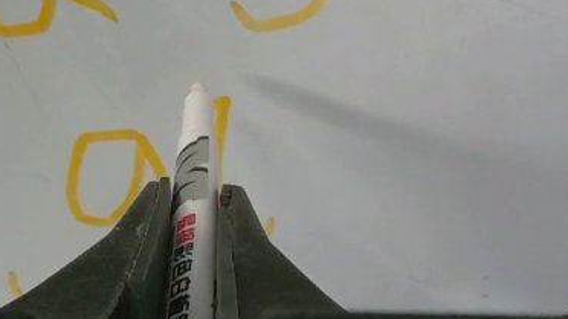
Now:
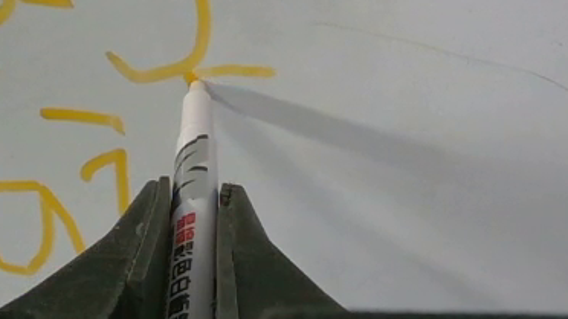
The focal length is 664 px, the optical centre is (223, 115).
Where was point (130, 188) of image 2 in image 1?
[225, 139]
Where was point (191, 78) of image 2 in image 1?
[304, 28]
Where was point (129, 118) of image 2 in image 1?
[239, 65]
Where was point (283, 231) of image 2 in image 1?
[359, 171]
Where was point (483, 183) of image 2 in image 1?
[533, 123]
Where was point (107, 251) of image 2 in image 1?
on the gripper
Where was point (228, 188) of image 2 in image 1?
on the gripper
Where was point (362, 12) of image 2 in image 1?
out of view
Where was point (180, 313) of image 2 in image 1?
on the gripper
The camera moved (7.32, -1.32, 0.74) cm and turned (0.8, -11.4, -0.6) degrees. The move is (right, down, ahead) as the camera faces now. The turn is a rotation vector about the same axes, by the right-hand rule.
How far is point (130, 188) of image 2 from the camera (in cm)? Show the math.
Match in image 1: (225, 139)
Lens distortion: small
Corrected for the turn = (225, 139) rotated by (-0.8, 11.4, 0.6) degrees = (359, 150)
Shift in x = 359 - 130 = 229 px
Pixels from centre = 359 - 223 = 136 px
Depth = (focal length · move right - pixels from centre · move ahead) / shift = (664 · 7.32 - 136 · 0.74) / 229 = (4860.48 - 100.64) / 229 = 4759.84 / 229 = 20.8 cm
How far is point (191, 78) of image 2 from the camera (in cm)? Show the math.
Match in image 1: (304, 28)
Lens distortion: small
Corrected for the turn = (304, 28) rotated by (-0.8, 11.4, 0.6) degrees = (444, 35)
Shift in x = 444 - 191 = 253 px
Pixels from centre = 444 - 223 = 221 px
Depth = (focal length · move right - pixels from centre · move ahead) / shift = (664 · 7.32 - 221 · 0.74) / 253 = (4860.48 - 163.54) / 253 = 4696.94 / 253 = 18.6 cm
